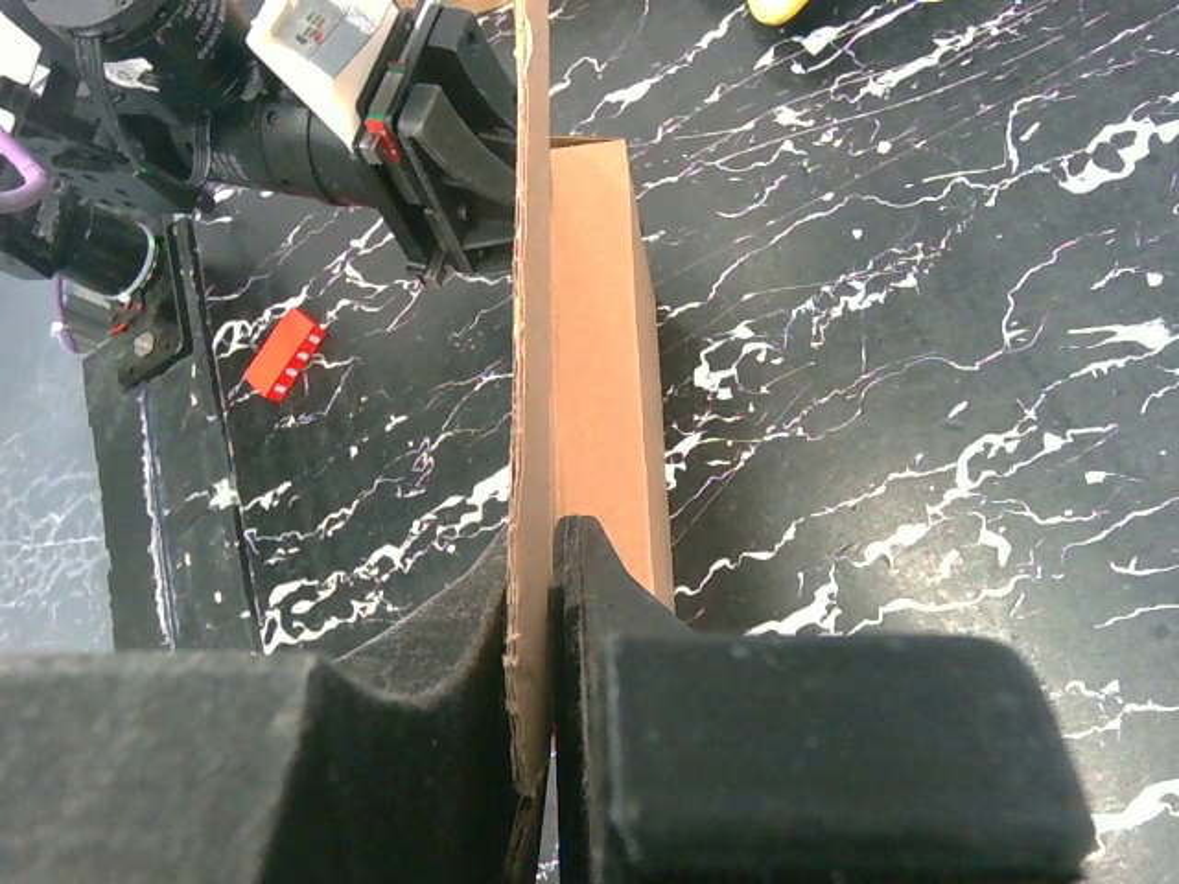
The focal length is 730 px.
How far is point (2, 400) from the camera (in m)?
0.620
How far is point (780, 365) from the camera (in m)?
0.362
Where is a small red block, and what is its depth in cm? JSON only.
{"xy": [284, 358], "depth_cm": 47.7}
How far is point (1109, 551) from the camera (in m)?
0.292
